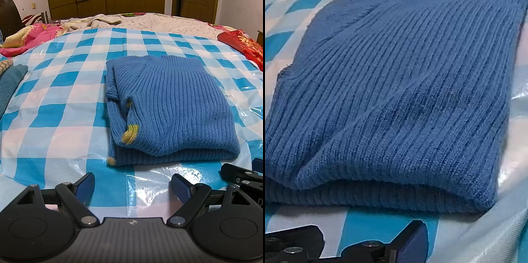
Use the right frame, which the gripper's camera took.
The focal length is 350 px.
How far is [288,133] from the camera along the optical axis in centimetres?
20.2

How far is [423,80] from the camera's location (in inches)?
7.36

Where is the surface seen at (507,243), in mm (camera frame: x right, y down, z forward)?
(47, 49, 143)

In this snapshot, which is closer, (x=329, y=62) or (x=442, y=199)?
(x=442, y=199)

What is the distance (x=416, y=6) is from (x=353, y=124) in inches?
4.87

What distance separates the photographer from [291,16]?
444mm

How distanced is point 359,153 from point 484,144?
0.062 m

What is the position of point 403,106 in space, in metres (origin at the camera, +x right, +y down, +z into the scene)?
(0.003, -0.013, 0.183)

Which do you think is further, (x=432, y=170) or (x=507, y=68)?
(x=507, y=68)

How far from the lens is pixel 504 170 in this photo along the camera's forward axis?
0.170m

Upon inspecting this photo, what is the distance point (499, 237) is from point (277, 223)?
5.37 inches

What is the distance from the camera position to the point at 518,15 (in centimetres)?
23.9

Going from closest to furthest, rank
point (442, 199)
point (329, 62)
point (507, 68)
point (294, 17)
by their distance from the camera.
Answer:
point (442, 199)
point (507, 68)
point (329, 62)
point (294, 17)

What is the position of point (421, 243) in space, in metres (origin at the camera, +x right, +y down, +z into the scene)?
(0.008, 0.040, 0.123)

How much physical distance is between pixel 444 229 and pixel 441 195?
0.056ft

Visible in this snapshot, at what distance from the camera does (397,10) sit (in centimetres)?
27.0

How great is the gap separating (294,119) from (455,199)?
0.109m

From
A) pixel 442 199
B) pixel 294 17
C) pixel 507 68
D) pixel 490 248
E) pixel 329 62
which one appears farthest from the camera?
pixel 294 17

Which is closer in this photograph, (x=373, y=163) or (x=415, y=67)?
(x=373, y=163)

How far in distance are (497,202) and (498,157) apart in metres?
0.023

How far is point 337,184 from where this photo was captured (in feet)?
0.633

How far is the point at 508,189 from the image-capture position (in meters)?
0.161

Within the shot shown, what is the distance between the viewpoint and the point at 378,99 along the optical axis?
0.675ft
